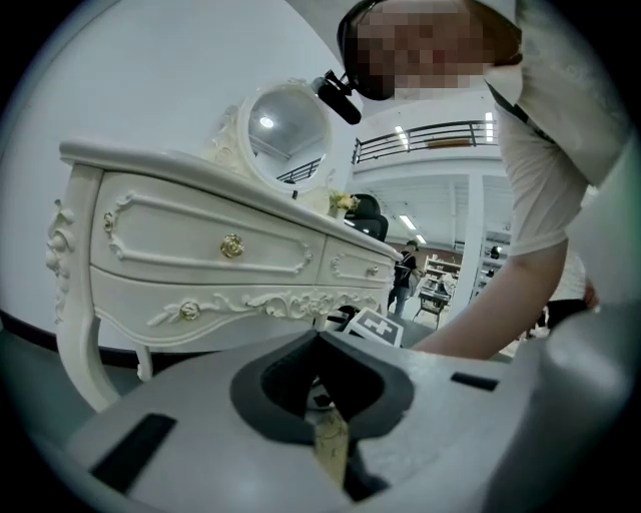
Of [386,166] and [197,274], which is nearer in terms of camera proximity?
[197,274]

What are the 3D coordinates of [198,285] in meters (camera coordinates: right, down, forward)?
(-0.163, 0.038, 0.169)

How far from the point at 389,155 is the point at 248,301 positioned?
11.471 ft

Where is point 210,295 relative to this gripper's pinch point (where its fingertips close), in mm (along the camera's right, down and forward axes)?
(-162, 1, 72)

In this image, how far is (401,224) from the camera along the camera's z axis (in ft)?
15.613

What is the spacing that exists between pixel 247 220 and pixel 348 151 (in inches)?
38.96

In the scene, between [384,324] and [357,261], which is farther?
[357,261]

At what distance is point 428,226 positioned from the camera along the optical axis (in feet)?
14.258

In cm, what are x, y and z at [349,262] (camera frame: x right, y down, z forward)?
(7.8, 1.5, 40.4)

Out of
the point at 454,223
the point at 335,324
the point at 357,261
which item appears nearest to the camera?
the point at 357,261

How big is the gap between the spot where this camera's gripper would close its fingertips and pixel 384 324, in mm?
105

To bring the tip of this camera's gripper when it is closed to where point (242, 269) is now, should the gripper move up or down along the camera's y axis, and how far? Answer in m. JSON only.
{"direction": "up", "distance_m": 0.034}

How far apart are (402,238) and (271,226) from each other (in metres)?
6.020

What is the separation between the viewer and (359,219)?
1.000m

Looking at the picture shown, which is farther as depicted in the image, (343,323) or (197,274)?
(343,323)

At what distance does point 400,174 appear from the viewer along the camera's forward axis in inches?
95.16

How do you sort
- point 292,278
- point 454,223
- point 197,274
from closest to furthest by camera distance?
point 197,274 < point 292,278 < point 454,223

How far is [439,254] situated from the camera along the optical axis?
4.947 meters

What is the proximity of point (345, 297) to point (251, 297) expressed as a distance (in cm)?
26.3

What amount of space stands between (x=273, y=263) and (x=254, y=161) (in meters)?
0.504

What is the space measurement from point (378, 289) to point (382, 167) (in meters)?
3.089

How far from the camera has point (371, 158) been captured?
3053 millimetres

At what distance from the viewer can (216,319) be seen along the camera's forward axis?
0.193 m

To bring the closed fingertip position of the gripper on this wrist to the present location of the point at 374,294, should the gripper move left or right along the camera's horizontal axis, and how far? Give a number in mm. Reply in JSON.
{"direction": "right", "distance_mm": 183}

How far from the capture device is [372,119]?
126.89 inches

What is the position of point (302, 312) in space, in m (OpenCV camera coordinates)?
(-0.038, 0.123, 0.320)

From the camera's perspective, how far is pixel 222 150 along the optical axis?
16.91 inches
